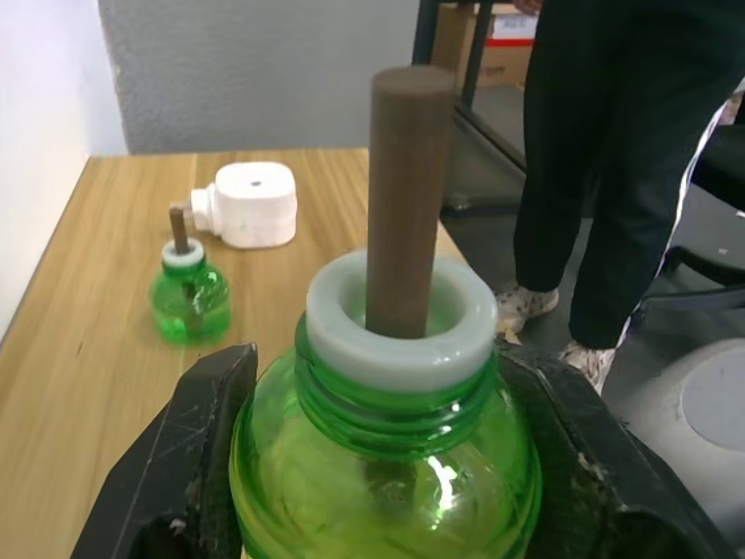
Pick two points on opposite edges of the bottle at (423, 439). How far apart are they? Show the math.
Actual span ≈ 4.1 cm
Edge pixels: (233, 439), (529, 439)
Span in the image = 529 - 233 = 296 px
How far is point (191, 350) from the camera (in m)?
0.281
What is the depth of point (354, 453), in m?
0.064
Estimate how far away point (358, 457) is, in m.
0.064
